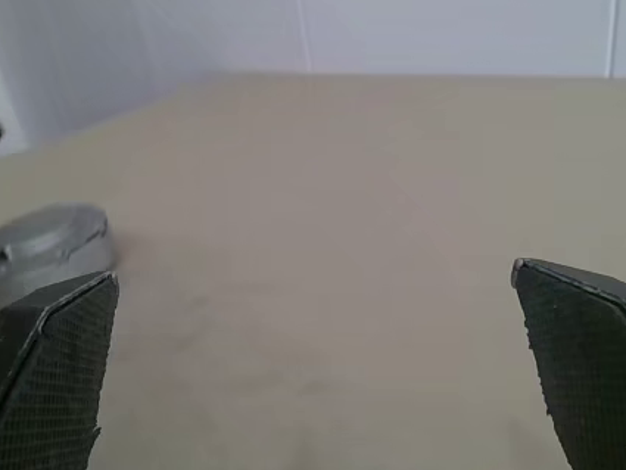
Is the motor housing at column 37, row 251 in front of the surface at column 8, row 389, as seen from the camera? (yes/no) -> No
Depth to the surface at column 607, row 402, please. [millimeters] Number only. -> 78
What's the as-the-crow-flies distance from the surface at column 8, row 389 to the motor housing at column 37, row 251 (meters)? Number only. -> 0.308
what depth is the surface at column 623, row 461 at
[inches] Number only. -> 2.9
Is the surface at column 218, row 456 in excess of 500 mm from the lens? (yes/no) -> No
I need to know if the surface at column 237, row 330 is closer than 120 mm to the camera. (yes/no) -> No
